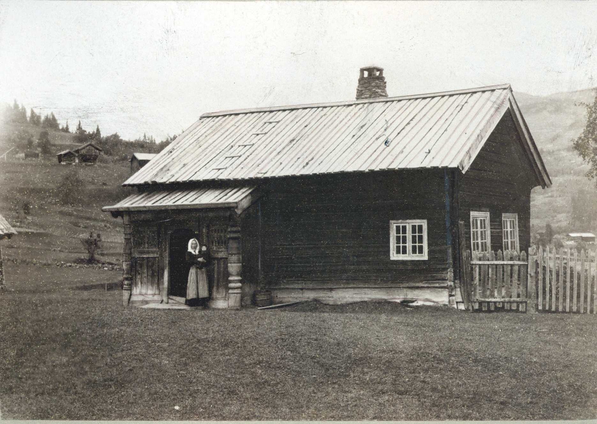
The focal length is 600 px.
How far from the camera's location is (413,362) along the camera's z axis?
29.5ft

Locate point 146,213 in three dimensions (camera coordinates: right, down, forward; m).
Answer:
(-4.05, 0.03, 15.90)

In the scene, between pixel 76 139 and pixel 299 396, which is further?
pixel 76 139

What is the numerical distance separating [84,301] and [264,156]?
5.82m

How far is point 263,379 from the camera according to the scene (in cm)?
861

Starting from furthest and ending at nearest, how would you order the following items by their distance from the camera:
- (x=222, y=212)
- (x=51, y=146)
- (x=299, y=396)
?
(x=222, y=212), (x=51, y=146), (x=299, y=396)

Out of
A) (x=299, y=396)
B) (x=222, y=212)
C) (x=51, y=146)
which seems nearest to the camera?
(x=299, y=396)

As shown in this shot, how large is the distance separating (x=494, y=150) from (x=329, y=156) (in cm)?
444

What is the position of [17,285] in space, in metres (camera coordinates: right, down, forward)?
(-5.16, 1.36, 11.00)

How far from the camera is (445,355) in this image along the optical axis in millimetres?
9156

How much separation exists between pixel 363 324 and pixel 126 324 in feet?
14.6

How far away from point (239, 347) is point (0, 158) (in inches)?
207

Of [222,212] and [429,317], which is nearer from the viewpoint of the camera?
[429,317]

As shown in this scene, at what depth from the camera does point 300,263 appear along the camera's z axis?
15.3m

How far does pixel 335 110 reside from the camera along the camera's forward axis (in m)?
17.2

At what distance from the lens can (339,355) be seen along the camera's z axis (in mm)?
9312

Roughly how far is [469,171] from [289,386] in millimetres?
8558

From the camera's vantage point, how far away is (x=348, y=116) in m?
16.6

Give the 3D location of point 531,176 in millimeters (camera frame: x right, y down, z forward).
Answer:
(6785, -1021, 17422)

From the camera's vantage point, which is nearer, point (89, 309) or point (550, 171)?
point (89, 309)

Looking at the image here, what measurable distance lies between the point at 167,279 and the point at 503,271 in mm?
8313

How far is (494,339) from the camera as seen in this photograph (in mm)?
10023

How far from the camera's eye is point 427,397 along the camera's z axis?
7.99 m
